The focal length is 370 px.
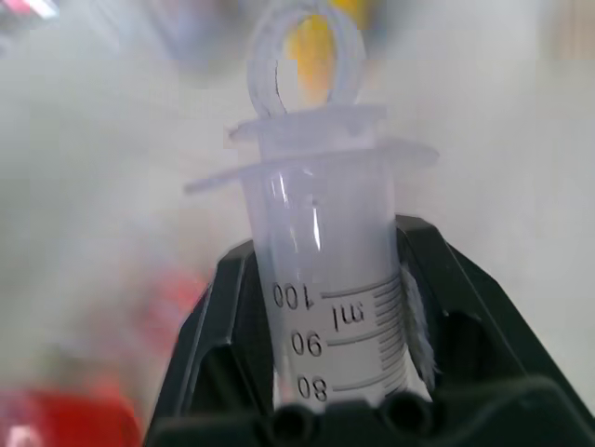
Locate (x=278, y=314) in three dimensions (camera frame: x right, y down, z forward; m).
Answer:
(-0.003, 0.020, 0.080)

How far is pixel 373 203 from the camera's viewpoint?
3.07 inches

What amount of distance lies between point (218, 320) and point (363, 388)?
1.44 inches

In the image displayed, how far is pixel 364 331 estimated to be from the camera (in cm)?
7.8

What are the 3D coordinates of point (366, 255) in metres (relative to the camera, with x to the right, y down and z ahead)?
(0.015, 0.007, 0.076)

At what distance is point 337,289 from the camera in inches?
2.97

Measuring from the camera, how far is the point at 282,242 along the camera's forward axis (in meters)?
0.077

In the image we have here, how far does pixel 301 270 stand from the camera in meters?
0.076

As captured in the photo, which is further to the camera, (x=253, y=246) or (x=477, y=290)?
(x=253, y=246)

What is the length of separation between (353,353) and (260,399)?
2.2cm

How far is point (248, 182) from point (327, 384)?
0.047 meters

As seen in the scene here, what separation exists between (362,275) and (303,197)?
0.066ft

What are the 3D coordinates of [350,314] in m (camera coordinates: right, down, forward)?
(0.012, 0.019, 0.076)

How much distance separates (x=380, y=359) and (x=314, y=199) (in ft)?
0.125

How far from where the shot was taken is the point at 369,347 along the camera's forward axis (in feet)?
0.258

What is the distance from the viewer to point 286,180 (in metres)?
0.075

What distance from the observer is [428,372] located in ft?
0.231

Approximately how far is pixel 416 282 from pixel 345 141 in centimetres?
3.2

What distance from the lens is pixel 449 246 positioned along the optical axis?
7.4cm
